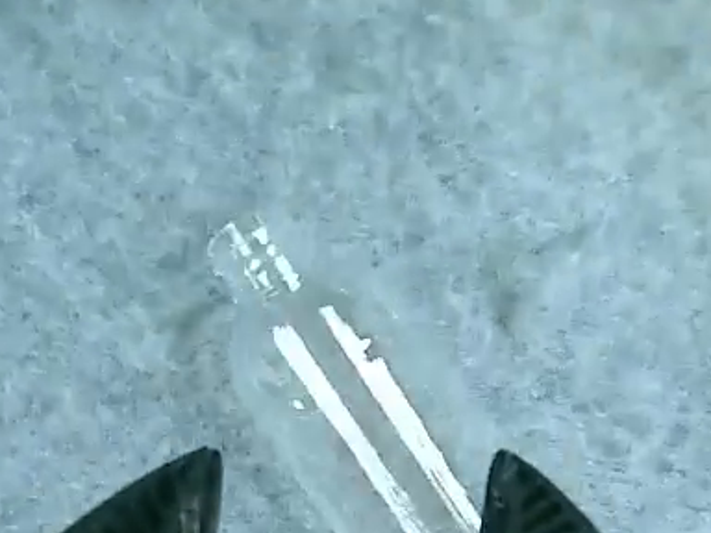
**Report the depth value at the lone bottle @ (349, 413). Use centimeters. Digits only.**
20.6

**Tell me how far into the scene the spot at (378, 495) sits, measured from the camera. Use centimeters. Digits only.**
21.6

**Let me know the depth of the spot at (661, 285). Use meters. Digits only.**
0.212

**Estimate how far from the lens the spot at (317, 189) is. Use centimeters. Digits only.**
18.7

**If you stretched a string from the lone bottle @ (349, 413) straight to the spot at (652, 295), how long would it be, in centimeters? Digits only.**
8.0

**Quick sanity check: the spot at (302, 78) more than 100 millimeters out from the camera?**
yep

